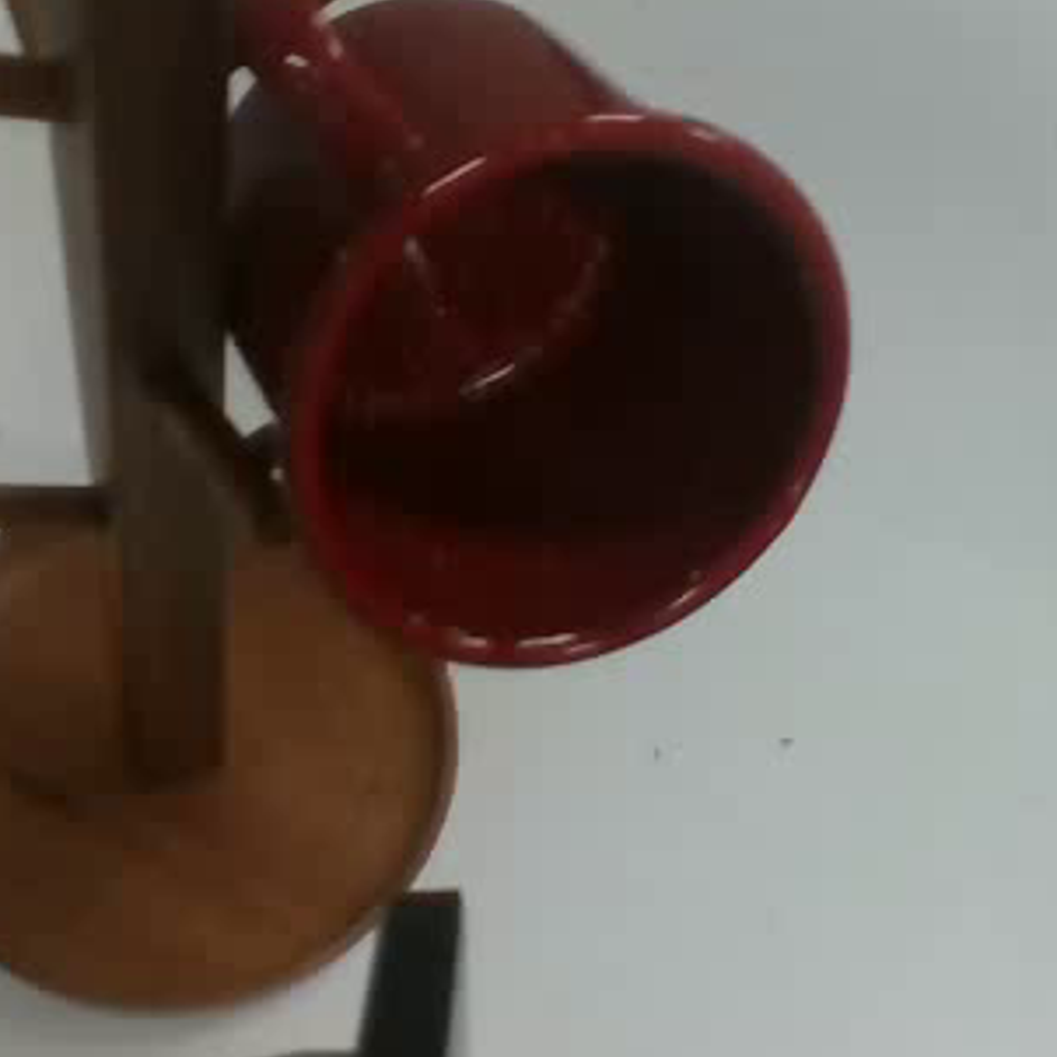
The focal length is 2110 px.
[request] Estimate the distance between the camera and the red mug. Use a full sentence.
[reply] The z-distance from the camera to the red mug is 430 mm.
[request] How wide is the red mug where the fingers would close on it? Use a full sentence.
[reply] The red mug has a width of 104 mm.
